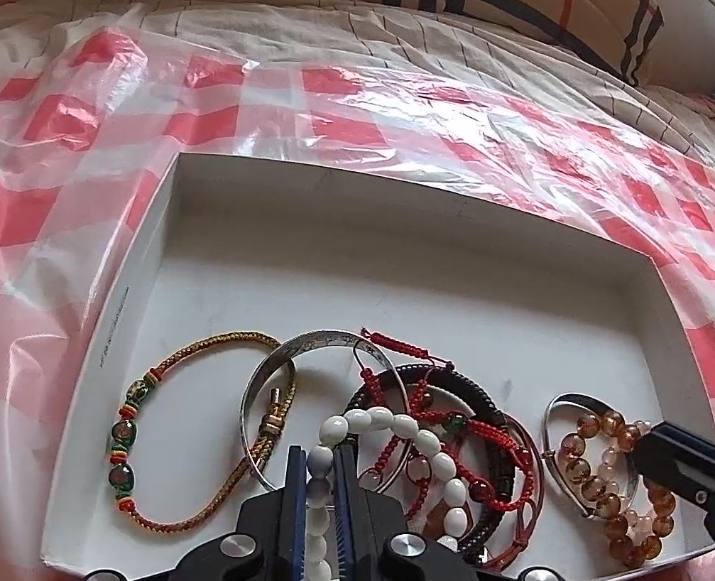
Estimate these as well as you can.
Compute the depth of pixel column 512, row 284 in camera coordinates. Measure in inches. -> approximately 9.2 inches
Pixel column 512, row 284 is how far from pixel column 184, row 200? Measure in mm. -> approximately 178 millimetres
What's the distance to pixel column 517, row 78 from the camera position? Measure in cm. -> approximately 55.3 centimetres
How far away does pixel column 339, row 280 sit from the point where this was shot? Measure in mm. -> approximately 205 millimetres
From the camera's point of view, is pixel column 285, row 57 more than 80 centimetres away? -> no
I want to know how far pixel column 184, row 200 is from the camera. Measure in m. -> approximately 0.203 metres
